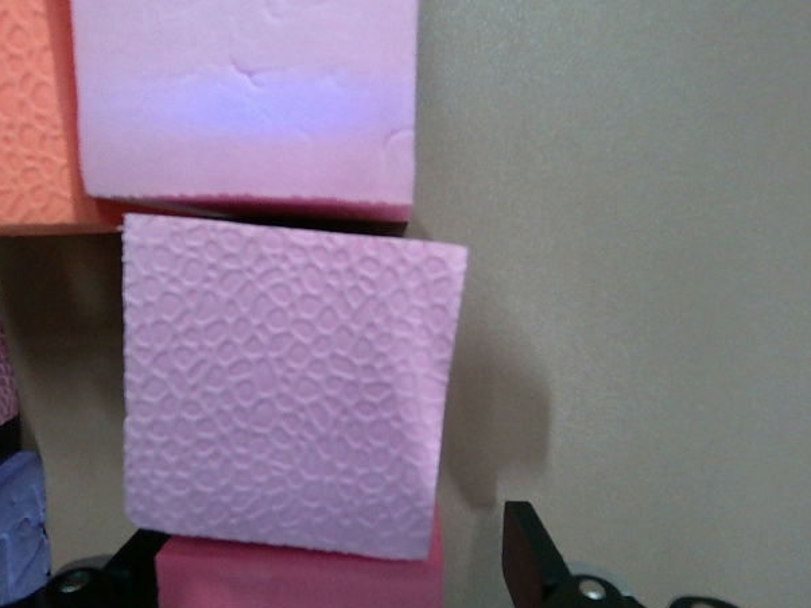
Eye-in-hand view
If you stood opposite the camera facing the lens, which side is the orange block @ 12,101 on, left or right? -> right
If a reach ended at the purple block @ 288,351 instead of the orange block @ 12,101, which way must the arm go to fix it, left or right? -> left
